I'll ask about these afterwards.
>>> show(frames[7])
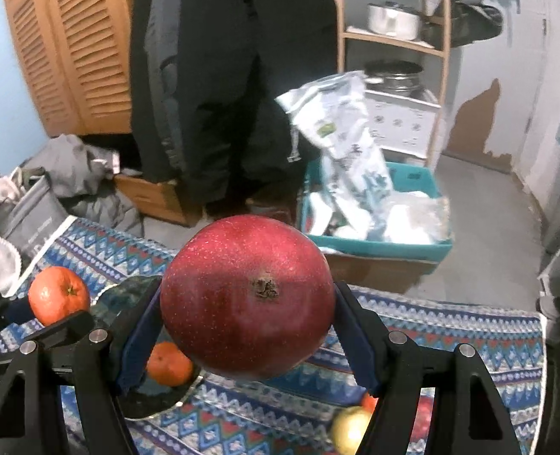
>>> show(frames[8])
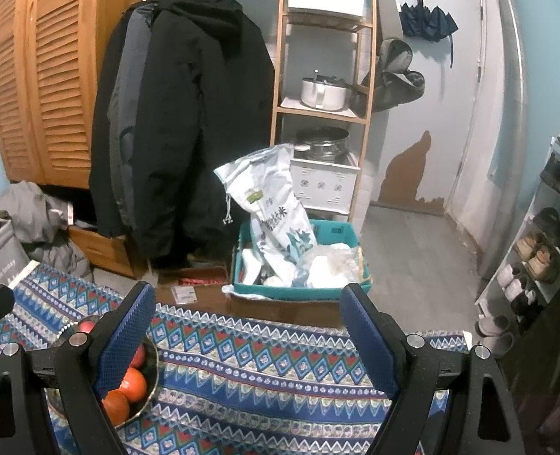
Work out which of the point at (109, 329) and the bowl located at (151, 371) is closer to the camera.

The point at (109, 329).

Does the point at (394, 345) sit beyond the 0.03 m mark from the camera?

Yes.

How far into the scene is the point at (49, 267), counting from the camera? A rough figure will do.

0.49 m.

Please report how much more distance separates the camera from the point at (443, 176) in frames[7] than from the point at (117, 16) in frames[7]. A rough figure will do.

0.82 m.

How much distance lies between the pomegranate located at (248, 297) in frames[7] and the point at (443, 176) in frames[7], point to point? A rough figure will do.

1.51 m.

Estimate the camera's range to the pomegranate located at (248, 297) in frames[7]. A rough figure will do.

0.08 m.

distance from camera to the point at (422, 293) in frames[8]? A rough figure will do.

1.11 m.

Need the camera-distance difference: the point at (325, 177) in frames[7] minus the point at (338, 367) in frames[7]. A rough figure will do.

0.21 m.

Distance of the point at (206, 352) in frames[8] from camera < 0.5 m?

Yes.

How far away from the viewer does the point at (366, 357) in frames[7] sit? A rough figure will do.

0.07 m.

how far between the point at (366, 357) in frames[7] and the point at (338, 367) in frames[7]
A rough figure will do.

0.32 m.

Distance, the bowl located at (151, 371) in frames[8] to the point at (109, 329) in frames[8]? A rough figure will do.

0.39 m.

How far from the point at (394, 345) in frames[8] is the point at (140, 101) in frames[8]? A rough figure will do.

0.66 m.

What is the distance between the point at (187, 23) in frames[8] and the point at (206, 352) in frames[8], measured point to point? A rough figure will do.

0.74 m.

